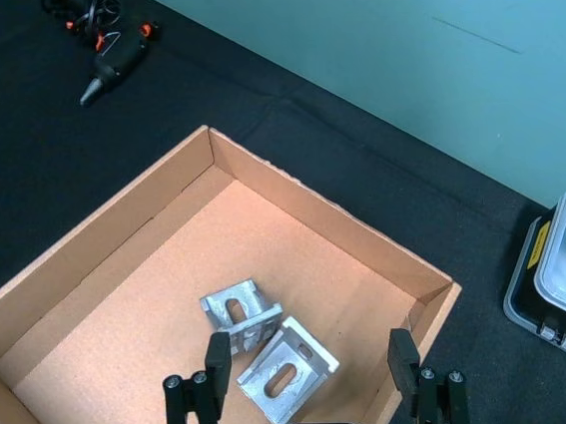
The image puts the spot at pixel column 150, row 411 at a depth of 0.217 m.
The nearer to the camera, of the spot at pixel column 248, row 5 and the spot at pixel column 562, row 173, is the spot at pixel column 562, row 173.
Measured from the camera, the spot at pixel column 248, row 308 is 0.244 m away.
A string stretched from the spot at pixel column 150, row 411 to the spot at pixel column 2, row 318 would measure 0.097 m.
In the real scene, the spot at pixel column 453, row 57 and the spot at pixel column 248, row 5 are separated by 0.393 m, point to point.
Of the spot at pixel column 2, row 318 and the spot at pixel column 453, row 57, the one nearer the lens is the spot at pixel column 2, row 318.
